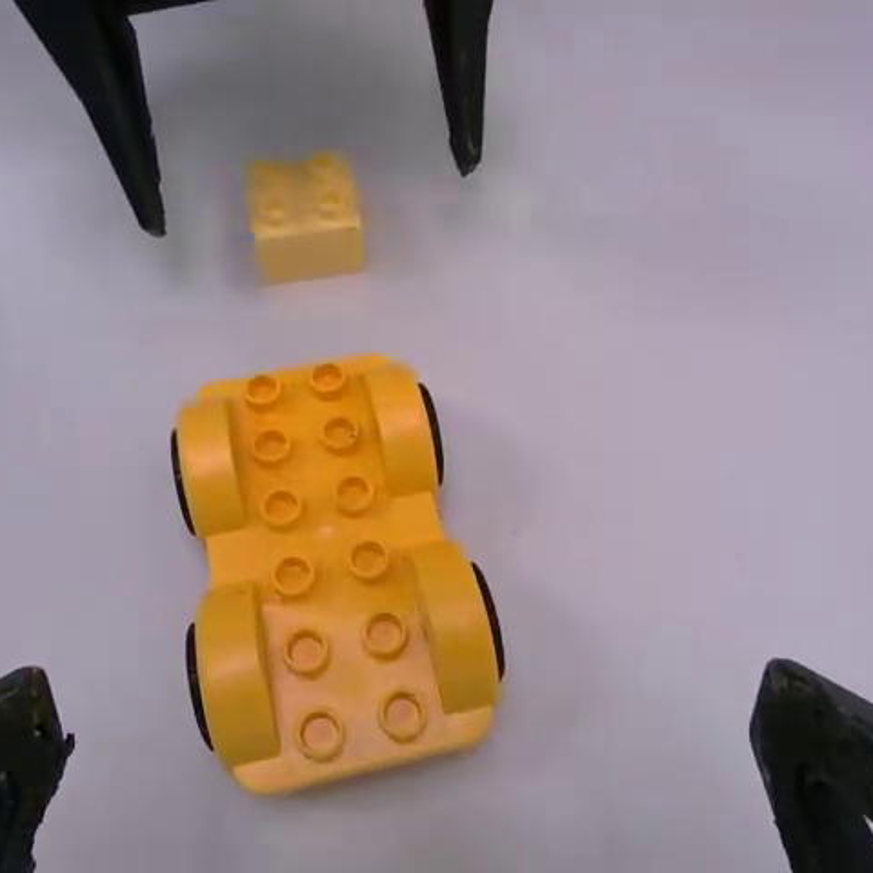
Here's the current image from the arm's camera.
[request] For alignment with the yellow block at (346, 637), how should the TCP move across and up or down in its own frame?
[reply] left by 0.5 in and down by 1.0 in
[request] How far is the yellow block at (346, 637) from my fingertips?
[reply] 2.0 in
